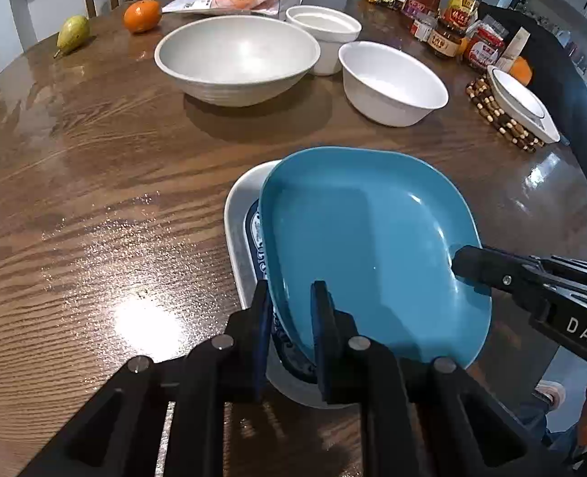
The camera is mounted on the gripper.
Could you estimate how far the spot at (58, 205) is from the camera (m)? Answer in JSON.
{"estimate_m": 0.160}
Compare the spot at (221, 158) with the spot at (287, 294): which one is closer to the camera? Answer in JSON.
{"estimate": "spot at (287, 294)"}
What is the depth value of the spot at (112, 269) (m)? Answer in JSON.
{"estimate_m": 0.151}
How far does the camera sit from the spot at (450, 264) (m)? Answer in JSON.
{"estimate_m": 0.154}
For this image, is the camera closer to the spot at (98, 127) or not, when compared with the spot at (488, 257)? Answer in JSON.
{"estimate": false}
